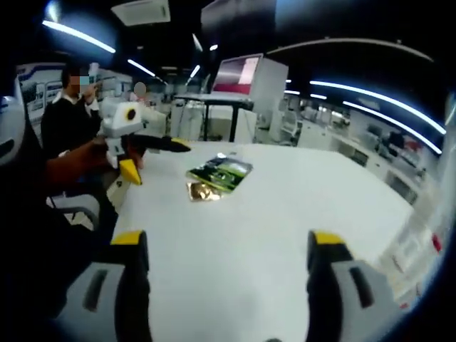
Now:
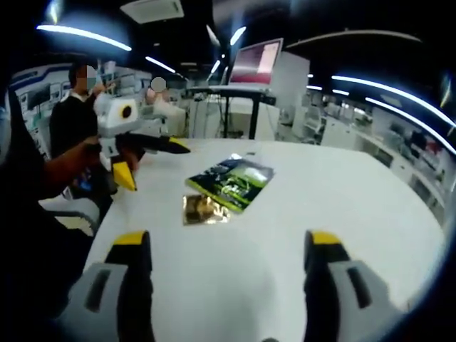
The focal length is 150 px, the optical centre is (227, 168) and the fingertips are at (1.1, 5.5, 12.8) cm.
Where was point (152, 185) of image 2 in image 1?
[156, 178]
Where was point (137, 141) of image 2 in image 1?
[140, 141]
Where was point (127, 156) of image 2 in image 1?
[132, 154]
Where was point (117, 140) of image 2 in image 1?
[122, 140]
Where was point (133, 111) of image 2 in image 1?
[137, 114]
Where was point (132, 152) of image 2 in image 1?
[136, 151]
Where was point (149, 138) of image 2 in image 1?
[152, 138]
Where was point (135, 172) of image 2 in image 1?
[140, 169]
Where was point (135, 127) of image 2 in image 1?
[138, 129]
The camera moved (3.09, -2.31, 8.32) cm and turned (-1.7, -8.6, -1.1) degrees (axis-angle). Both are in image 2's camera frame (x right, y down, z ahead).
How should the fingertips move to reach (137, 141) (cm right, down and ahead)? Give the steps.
In image 1: (140, 141)
Lens distortion: too large to triangulate
Depth by eye ~ 23.8 cm
Right of the camera ~ -16.7 cm
Down from the camera ~ -5.0 cm
From the fingertips = (right, down, depth) - fingertips = (-16.7, -5.0, 23.8) - (1.1, 5.5, 12.8) = (-17.8, -10.5, 11.0) cm
If I closed now, would that point be between the fingertips? no
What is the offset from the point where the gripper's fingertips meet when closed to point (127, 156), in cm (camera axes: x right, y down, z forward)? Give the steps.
In image 1: (132, 154)
Lens distortion: too large to triangulate
Depth by eye ~ 23.9 cm
Right of the camera ~ -18.9 cm
Down from the camera ~ -2.3 cm
From the fingertips = (right, down, depth) - fingertips = (-18.9, -2.3, 23.9) - (1.1, 5.5, 12.8) = (-20.0, -7.8, 11.1) cm
If I closed now, would that point be between the fingertips? no
